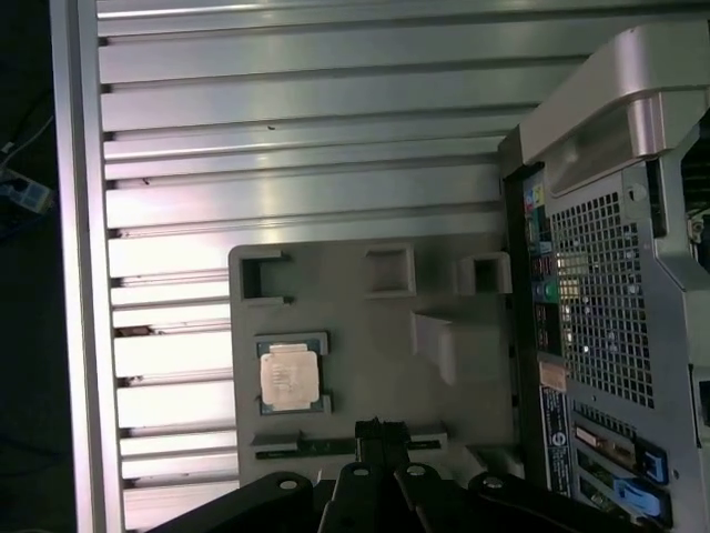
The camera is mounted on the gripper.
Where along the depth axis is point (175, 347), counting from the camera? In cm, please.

roughly 34.8 cm

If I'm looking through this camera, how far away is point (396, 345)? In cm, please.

roughly 34.5 cm

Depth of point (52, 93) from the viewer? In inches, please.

roughly 46.2 in

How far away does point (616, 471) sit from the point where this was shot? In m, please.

roughly 0.259 m

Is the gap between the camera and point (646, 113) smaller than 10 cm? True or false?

false

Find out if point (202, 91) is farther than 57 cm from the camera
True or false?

false

